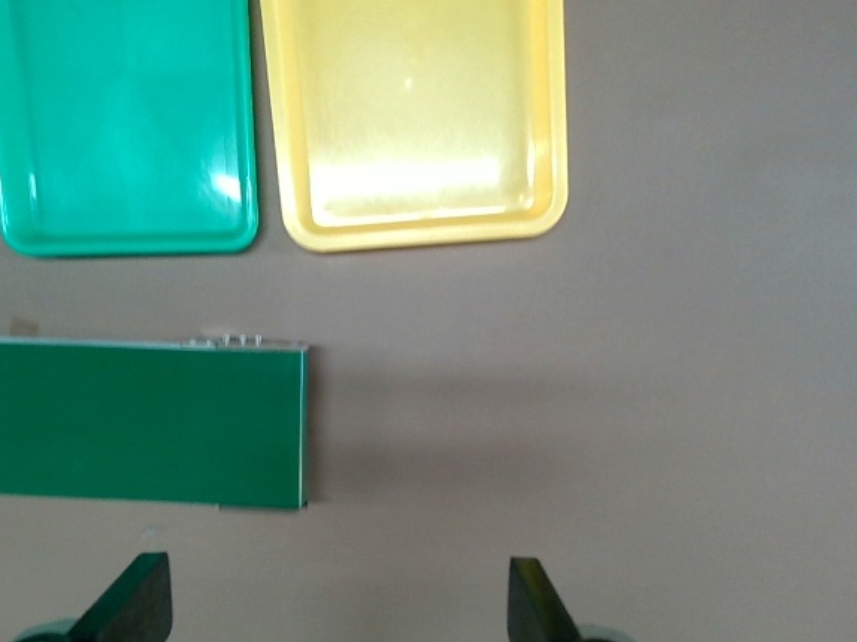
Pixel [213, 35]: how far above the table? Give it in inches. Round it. approx. 0 inches
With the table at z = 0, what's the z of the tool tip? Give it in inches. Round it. approx. 17 inches
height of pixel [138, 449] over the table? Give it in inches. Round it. approx. 3 inches
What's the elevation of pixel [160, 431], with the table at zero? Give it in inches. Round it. approx. 3 inches
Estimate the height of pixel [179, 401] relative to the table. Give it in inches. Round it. approx. 3 inches
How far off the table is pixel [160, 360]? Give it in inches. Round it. approx. 3 inches
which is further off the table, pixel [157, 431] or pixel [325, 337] pixel [157, 431]
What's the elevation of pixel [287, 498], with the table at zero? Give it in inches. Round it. approx. 3 inches
